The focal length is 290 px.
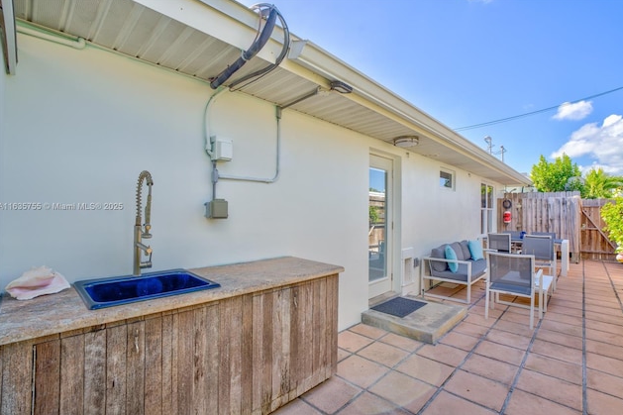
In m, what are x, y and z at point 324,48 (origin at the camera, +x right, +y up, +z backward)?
(0.09, 1.17, -2.11)

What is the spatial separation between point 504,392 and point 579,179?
56.7 feet

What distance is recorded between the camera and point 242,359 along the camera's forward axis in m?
1.79

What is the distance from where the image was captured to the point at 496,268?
3.86 metres

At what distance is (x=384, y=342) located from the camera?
311cm

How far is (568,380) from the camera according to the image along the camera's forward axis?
93.4 inches

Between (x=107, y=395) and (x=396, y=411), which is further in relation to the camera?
(x=396, y=411)

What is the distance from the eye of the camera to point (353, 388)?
7.50 feet

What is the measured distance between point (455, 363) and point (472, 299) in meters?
2.35

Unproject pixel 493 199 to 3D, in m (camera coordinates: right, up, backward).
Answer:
(5.81, 0.26, -9.19)

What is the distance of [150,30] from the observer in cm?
164

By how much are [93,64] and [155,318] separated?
157 cm

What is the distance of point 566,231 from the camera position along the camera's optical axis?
865 centimetres

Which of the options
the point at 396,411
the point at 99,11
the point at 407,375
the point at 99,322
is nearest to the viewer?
the point at 99,322

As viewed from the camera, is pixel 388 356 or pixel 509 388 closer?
pixel 509 388

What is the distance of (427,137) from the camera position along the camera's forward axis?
3.81 metres

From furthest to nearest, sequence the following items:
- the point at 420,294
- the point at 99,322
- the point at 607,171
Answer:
the point at 607,171 → the point at 420,294 → the point at 99,322

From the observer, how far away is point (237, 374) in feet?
5.81

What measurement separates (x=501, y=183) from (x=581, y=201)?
2217 millimetres

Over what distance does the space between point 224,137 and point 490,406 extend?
2.85m

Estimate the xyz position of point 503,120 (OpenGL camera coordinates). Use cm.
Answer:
(826, 376, -1239)

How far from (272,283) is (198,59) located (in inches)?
62.9

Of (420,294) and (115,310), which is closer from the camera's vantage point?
(115,310)
